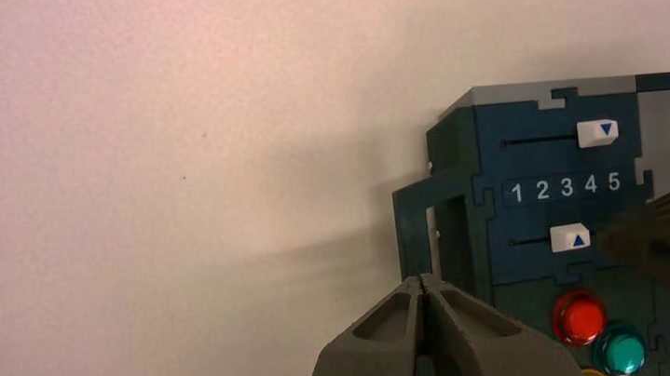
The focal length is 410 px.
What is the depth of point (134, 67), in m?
0.27
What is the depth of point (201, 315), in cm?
28.4
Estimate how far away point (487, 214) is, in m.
0.22
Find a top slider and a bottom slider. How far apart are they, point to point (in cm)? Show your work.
Top slider: pixel (596, 134), depth: about 21.2 cm
Bottom slider: pixel (569, 238), depth: about 21.3 cm
Difference in the image plane: about 5.7 cm
Depth difference = 21.3 - 21.2 = 0.1 cm
Distance = sqrt(difference in the image plane^2 + depth difference^2) = sqrt(5.7^2 + 0.1^2) = 5.7 cm
